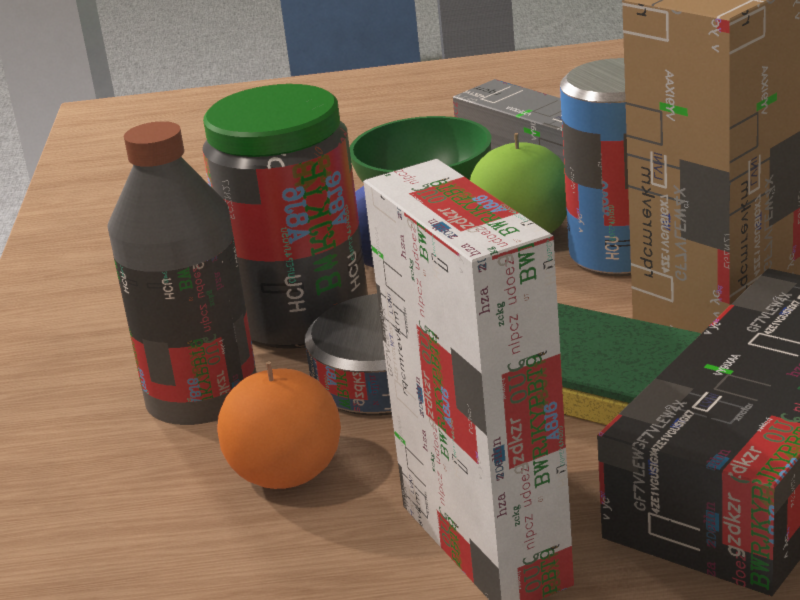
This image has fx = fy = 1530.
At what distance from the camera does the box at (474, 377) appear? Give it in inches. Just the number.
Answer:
25.0
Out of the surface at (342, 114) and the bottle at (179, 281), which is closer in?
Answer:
bottle at (179, 281)
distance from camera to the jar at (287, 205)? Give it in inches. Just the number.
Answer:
34.1
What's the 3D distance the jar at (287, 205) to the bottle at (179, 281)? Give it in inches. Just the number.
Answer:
3.5
